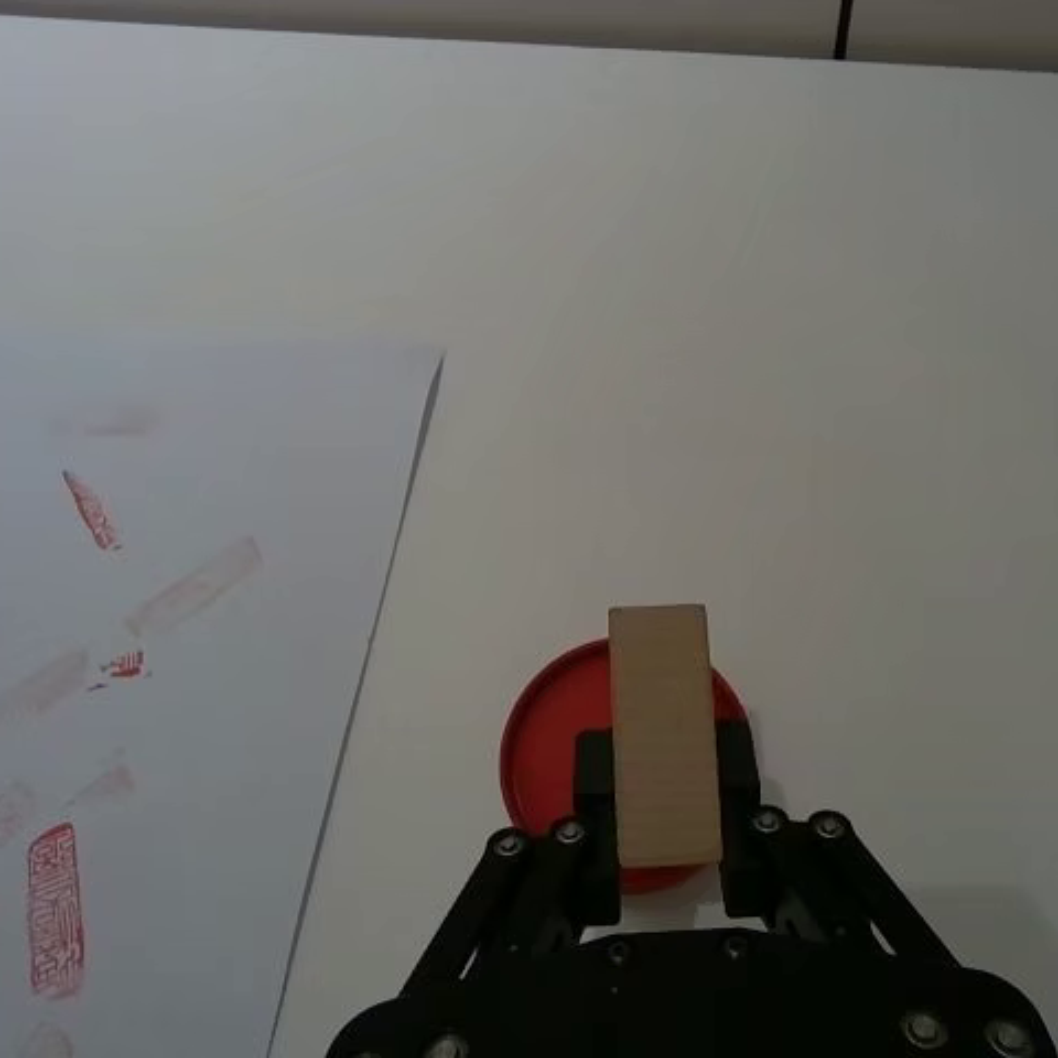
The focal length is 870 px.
Prompt: Let me know the depth of the paper seen at column 168, row 523.
Response: 27.2 centimetres

Prompt: need width of the stamp seen at column 56, row 902
Response: 1.4 centimetres

Prompt: how big is the stamp seen at column 56, row 902 lengthwise
Response: 4.2 centimetres

Prompt: What distance is the stamp seen at column 56, row 902 from the camera at?
Response: 22.2 centimetres

